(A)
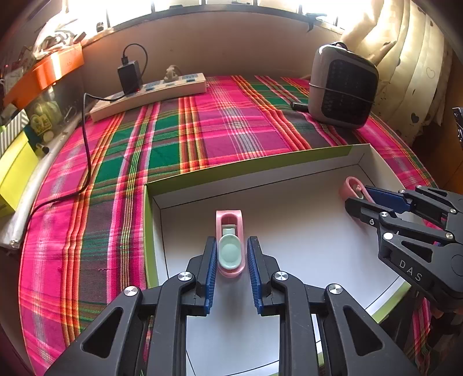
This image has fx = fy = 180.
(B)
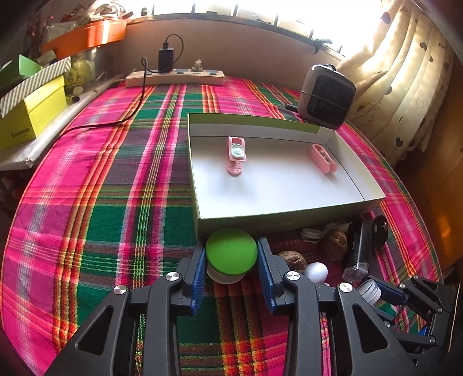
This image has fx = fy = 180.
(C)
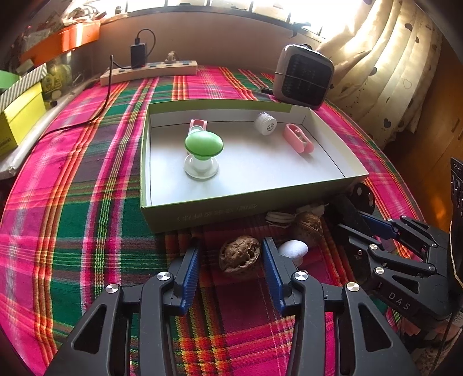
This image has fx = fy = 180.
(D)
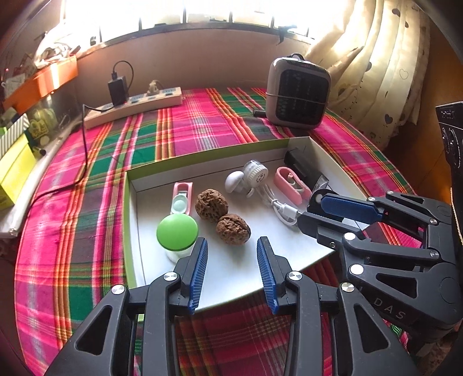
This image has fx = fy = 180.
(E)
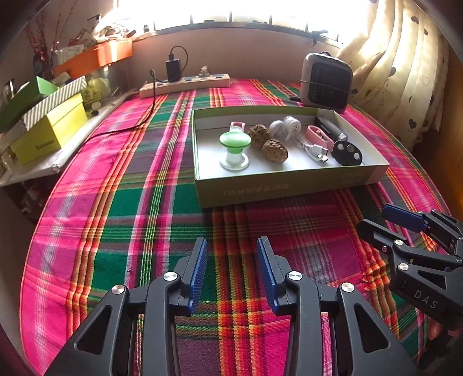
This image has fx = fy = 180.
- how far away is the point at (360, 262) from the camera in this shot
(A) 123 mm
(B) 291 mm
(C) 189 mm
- (A) 123 mm
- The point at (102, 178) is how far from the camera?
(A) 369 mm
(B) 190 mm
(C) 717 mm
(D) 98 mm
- (B) 190 mm
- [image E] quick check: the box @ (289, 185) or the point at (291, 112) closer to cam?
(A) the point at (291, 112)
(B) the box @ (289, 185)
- (B) the box @ (289, 185)
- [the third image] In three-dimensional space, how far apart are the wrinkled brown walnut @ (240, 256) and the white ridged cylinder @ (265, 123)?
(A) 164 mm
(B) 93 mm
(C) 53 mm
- (A) 164 mm
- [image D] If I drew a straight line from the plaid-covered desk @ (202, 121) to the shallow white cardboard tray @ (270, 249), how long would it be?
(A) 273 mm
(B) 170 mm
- (A) 273 mm
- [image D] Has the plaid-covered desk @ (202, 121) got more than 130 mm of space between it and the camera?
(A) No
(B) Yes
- (B) Yes
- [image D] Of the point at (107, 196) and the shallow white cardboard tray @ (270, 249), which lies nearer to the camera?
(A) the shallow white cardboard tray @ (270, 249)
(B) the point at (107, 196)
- (A) the shallow white cardboard tray @ (270, 249)
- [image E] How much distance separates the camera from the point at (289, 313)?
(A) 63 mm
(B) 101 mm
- (A) 63 mm
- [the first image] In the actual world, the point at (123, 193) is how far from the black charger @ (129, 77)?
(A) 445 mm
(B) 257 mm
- (B) 257 mm
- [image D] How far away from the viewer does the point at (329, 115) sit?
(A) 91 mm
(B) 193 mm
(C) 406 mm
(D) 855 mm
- (C) 406 mm
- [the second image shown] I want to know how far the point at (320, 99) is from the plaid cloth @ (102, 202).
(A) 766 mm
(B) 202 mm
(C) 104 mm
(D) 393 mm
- (D) 393 mm
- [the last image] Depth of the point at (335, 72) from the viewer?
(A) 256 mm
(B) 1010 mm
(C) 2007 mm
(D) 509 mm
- (A) 256 mm
